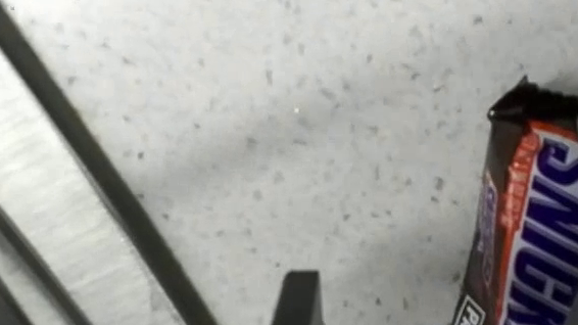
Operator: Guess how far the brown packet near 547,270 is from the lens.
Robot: roughly 165 mm
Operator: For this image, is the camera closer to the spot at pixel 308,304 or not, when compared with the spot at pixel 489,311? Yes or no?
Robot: yes
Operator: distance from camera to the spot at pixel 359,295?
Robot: roughly 202 mm
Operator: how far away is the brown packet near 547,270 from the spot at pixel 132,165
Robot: roughly 110 mm
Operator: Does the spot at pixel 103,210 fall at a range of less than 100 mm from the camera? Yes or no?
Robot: no
